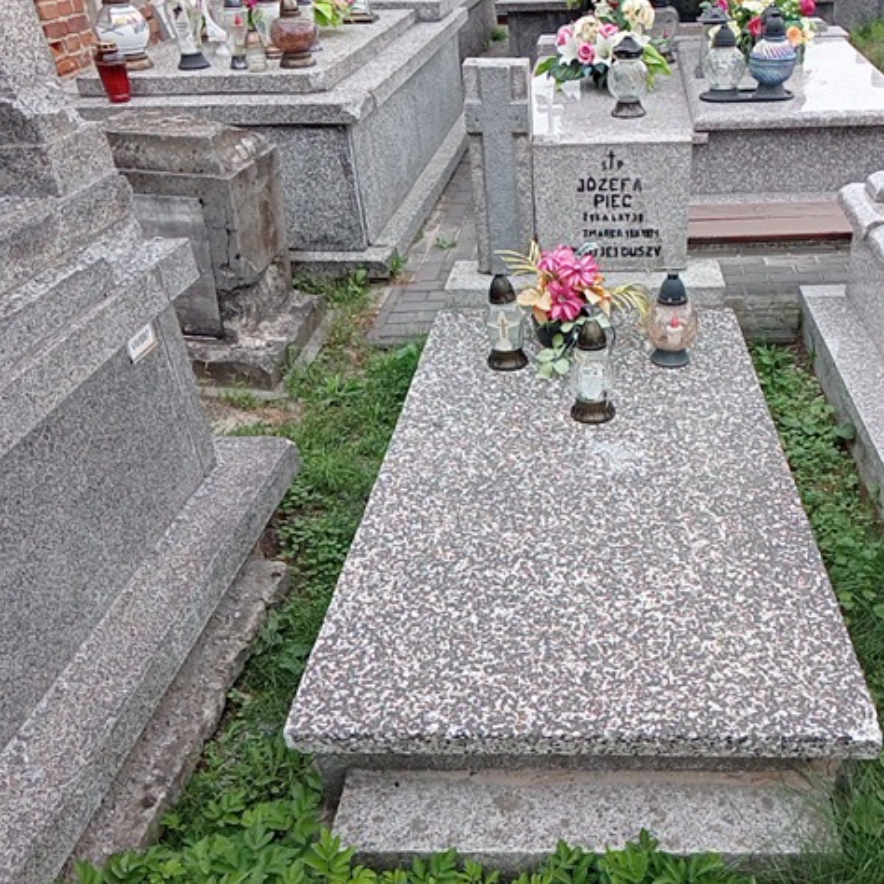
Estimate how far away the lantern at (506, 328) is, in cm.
248.2
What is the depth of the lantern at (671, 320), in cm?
251.6
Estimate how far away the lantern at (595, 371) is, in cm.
222.5
